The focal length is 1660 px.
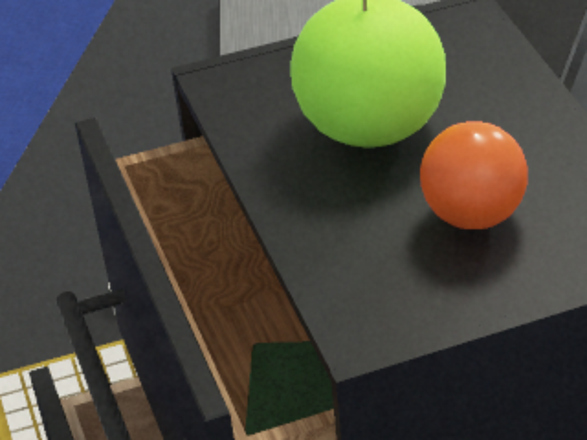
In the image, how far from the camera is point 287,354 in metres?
0.934

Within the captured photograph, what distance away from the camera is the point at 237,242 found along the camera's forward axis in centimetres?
98.2

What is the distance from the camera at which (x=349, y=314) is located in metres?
0.761

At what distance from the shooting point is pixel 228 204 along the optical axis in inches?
37.86
